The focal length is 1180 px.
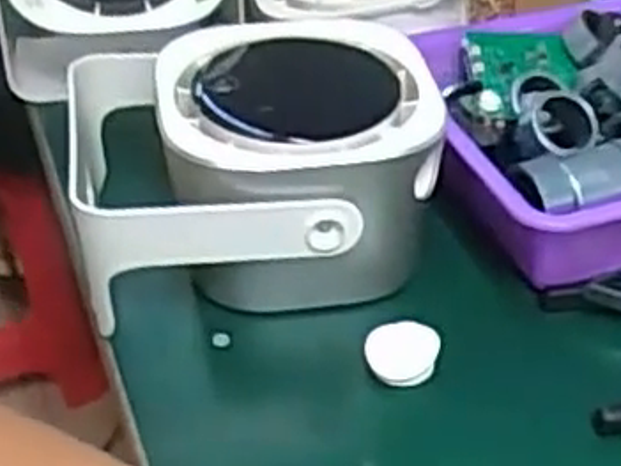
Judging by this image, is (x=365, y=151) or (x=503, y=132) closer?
(x=365, y=151)

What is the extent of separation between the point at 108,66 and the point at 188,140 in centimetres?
11.2

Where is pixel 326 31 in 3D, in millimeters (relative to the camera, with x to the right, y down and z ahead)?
(9, -114, 674)

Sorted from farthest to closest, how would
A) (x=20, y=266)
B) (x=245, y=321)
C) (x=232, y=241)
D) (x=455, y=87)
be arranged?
(x=20, y=266) > (x=455, y=87) > (x=245, y=321) > (x=232, y=241)

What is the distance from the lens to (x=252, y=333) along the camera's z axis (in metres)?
0.622

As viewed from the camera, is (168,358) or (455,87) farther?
(455,87)

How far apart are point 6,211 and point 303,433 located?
3.440ft

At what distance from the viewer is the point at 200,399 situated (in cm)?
62.2

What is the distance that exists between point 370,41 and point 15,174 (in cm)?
82.2

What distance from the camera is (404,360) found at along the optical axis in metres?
0.579

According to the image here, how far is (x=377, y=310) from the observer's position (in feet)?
2.039

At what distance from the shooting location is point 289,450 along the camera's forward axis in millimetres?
614

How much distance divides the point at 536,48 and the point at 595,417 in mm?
250

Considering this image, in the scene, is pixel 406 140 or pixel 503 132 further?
pixel 503 132

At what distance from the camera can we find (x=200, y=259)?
570 millimetres

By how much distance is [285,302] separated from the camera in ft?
2.040

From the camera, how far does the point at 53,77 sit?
0.824 m

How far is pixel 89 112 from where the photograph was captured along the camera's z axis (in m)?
0.681

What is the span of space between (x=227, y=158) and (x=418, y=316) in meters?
0.131

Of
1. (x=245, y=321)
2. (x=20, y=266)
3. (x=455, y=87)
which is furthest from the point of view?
(x=20, y=266)

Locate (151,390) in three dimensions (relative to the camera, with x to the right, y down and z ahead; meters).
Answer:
(-0.083, 0.082, 0.619)

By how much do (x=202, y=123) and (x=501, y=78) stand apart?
20.1 cm

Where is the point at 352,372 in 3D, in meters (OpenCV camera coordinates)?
(0.022, 0.073, 0.612)
